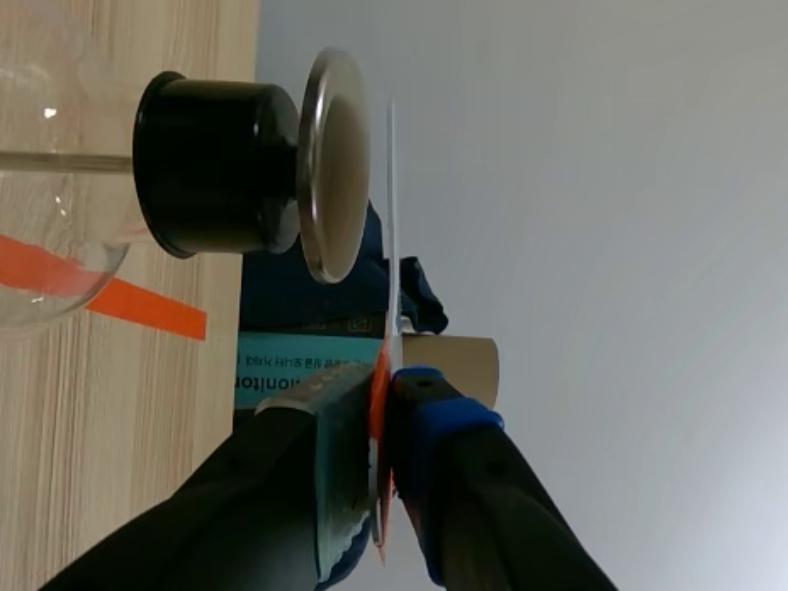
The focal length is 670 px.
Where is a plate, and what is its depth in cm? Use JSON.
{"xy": [333, 163], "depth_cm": 13.5}
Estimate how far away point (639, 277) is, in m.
1.040
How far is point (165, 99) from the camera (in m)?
0.134
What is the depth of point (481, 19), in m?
0.845
